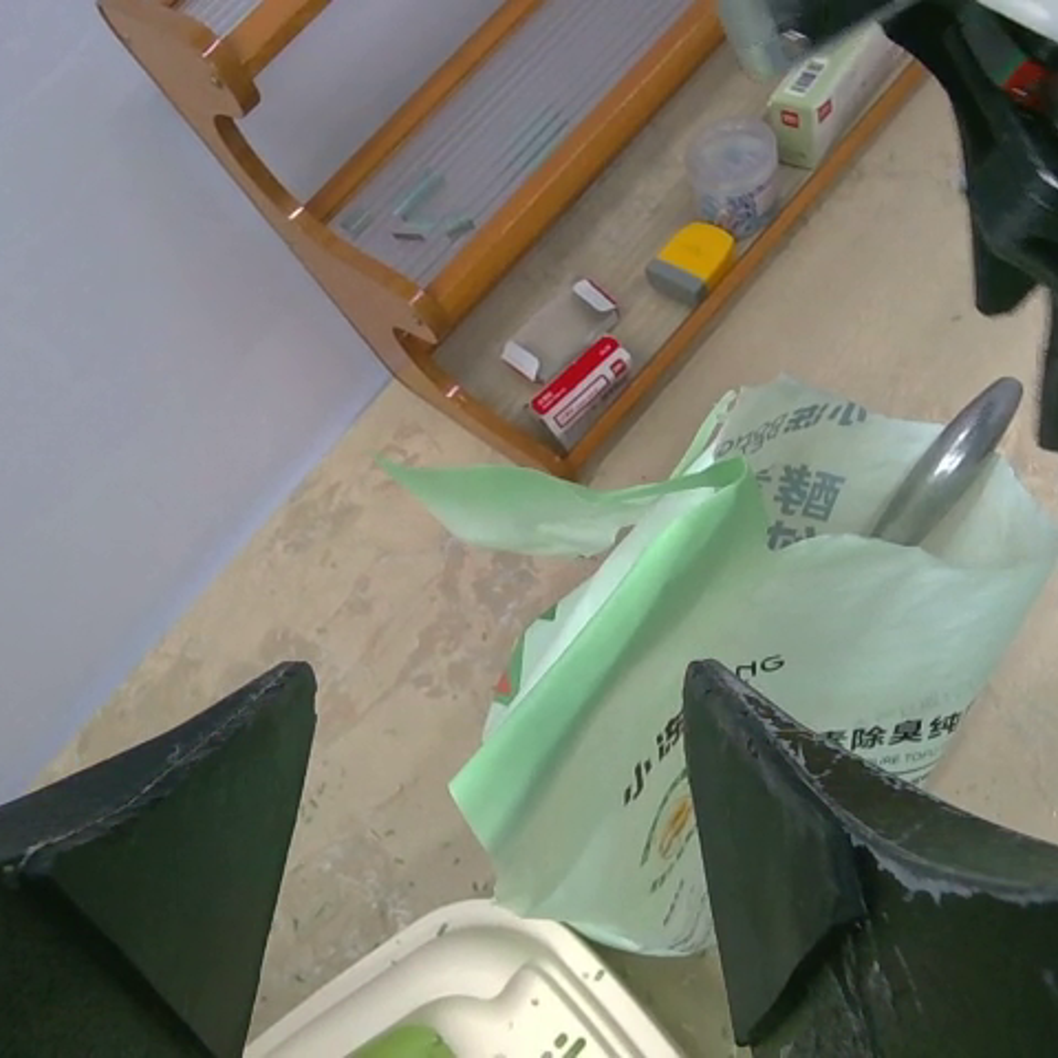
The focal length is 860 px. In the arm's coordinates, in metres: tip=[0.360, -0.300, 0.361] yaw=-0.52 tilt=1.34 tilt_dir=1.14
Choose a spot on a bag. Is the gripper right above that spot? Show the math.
Bag: at (873, 638)
Where the gripper would land: (667, 813)
Error right in the picture ≈ 0.066 m
Error up in the picture ≈ 0.047 m
Picture right, in the arm's axes = (cos(yaw), sin(yaw)) = (cos(-0.52), sin(-0.52)) = (0.868, -0.497)
Picture up, in the arm's axes = (-sin(yaw), cos(yaw)) = (0.497, 0.868)
Move = error right · picture right + error up · picture up = 0.066 · (0.868, -0.497) + 0.047 · (0.497, 0.868) = (0.081, 0.008) m
New position = tip + move = (0.360, -0.300) + (0.081, 0.008) = (0.441, -0.292) m
Length of the move = √(0.081² + 0.008²) = 0.081 m
Lined up (within 0.02 m)? 0.081 ≥ 0.02, so no
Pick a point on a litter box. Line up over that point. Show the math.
Litter box: at (505, 986)
Where the gripper would land: (667, 813)
Error right in the picture ≈ -0.097 m
Error up in the picture ≈ -0.045 m
Picture right, in the arm's axes = (cos(yaw), sin(yaw)) = (cos(-0.52), sin(-0.52)) = (0.868, -0.497)
Picture up, in the arm's axes = (-sin(yaw), cos(yaw)) = (0.497, 0.868)
Move = error right · picture right + error up · picture up = -0.097 · (0.868, -0.497) + (-0.045) · (0.497, 0.868) = (-0.107, 0.009) m
New position = tip + move = (0.360, -0.300) + (-0.107, 0.009) = (0.253, -0.291) m
Length of the move = √((-0.107)² + 0.009²) = 0.107 m
Lined up already (within 0.02 m)? 0.107 ≥ 0.02, so no
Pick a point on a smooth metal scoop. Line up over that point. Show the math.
Smooth metal scoop: at (942, 474)
Where the gripper would land: (667, 813)
Error right in the picture ≈ 0.102 m
Error up in the picture ≈ 0.118 m
Picture right, in the arm's axes = (cos(yaw), sin(yaw)) = (cos(-0.52), sin(-0.52)) = (0.868, -0.497)
Picture up, in the arm's axes = (-sin(yaw), cos(yaw)) = (0.497, 0.868)
Move = error right · picture right + error up · picture up = 0.102 · (0.868, -0.497) + 0.118 · (0.497, 0.868) = (0.147, 0.052) m
New position = tip + move = (0.360, -0.300) + (0.147, 0.052) = (0.507, -0.248) m
Length of the move = √(0.147² + 0.052²) = 0.156 m
Lined up already (within 0.02 m)? 0.156 ≥ 0.02, so no
